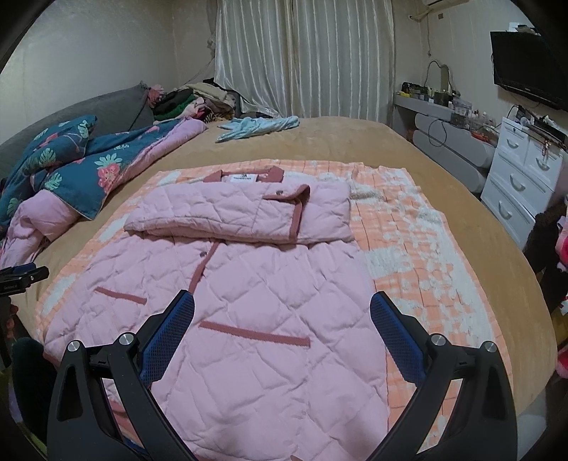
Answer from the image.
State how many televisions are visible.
One
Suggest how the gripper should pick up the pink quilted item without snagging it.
Pinch a fold gently and lift slowly
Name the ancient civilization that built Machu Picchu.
The Inca civilization built Machu Picchu.
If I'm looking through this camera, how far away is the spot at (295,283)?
308 mm
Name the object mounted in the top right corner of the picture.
A flat-screen TV
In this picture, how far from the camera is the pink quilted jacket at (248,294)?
297 mm
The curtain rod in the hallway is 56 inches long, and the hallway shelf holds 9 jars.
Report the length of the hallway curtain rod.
56 inches
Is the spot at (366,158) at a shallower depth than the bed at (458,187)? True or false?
False
